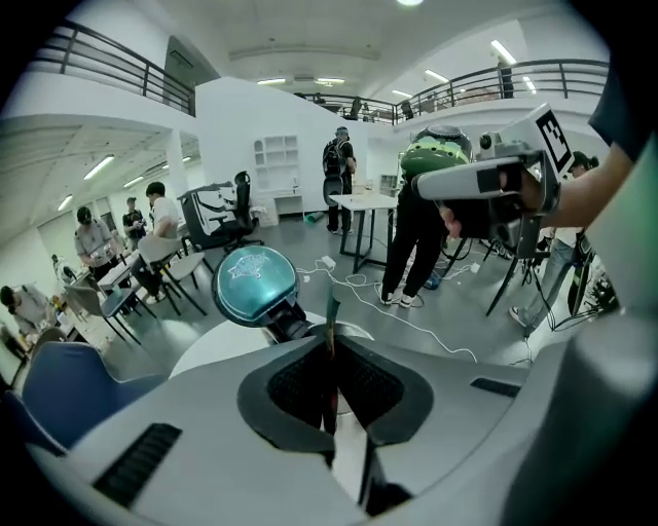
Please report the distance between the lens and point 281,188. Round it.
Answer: ~3.5 meters
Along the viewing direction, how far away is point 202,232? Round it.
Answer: ~2.5 meters
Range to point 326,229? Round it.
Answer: ~3.2 meters
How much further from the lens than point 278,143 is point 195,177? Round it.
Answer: ~1.6 meters
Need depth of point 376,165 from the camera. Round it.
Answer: ~5.2 meters
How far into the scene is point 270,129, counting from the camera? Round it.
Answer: ~2.9 meters
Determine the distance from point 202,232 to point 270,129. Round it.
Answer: ~2.8 meters
